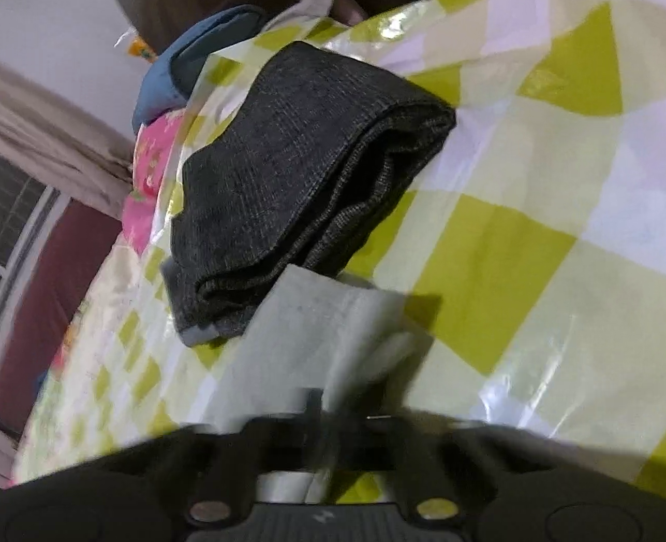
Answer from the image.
At what distance from the camera does the point at (210,522) appear? A rough figure will do. Its depth is about 0.05 m.
Now determine: the yellow-and-white checked plastic sheet at (561,247) or the point at (419,20), which is farther from the camera? The point at (419,20) is further away.
Next: the folded dark grey garment at (307,165) or the leg cuff at (323,321), which is closer to the camera? The leg cuff is closest.
Would you say the point at (32,295) or the point at (302,162) is farther from the camera? The point at (32,295), by depth.
Please tell me whether the point at (292,18) or the point at (276,156) is farther from the camera. That would be the point at (292,18).
i need the depth for the point at (110,299)
A rough figure will do. 0.65 m from the camera.
How distant is the folded dark grey garment at (307,165) from the point at (32,295)? A rough figure will do. I get 2.28 m.
Could you work out the distance between the yellow-and-white checked plastic sheet at (561,247) and the leg cuff at (323,321)? A rough figure will do. Approximately 0.10 m.
